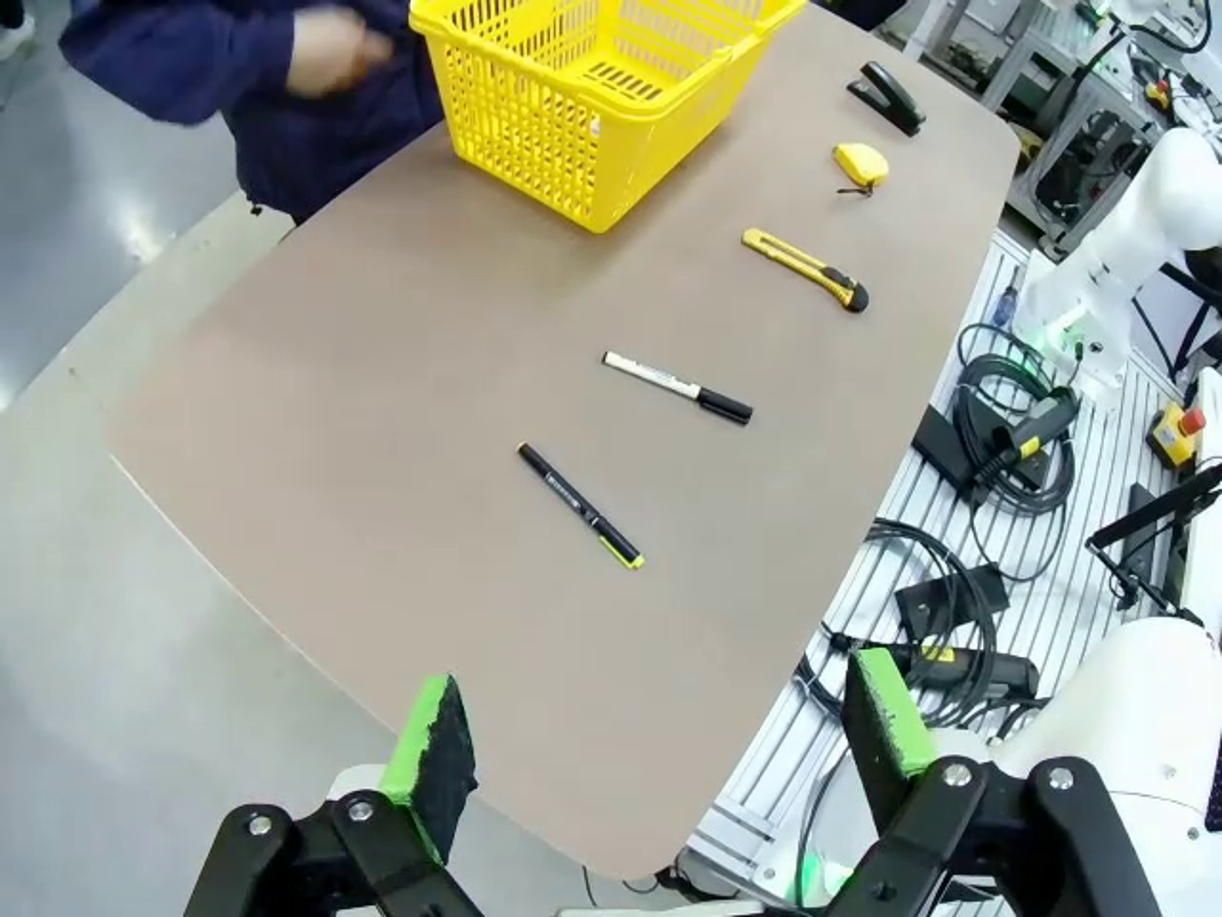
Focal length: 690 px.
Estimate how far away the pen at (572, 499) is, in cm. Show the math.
Actual size ~ 13.3 cm
Edges: (519, 446), (639, 566)
Size in the image = sqrt((639 - 519)**2 + (566 - 446)**2) = 170 px
Distance from the camera = focal length * actual size / size in the image = 690 * 13.3 / 170 = 54.0 cm
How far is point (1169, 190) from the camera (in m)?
0.61
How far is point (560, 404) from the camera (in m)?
0.57
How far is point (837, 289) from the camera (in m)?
0.66
